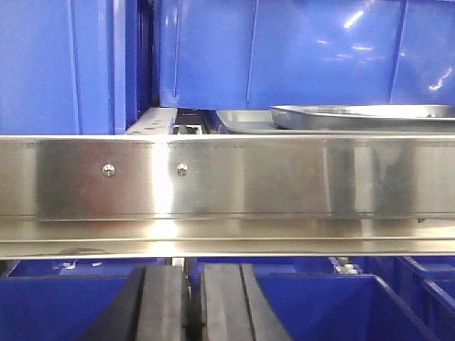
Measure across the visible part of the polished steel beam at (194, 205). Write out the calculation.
Physical size ~ 9.3 cm
Endpoints: (194, 136), (195, 254)
Size in pixels = sqrt((195 - 194)**2 + (254 - 136)**2) = 118 px
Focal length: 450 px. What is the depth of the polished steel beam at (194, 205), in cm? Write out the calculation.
Depth = focal length * physical size / size in pixels = 450 * 9.3 / 118 = 35.5 cm
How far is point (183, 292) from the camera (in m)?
0.100
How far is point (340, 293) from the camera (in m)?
0.884
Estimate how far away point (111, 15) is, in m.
0.372
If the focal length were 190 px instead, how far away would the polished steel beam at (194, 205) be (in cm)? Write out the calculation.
Depth = focal length * physical size / size in pixels = 190 * 9.3 / 118 = 15.0 cm
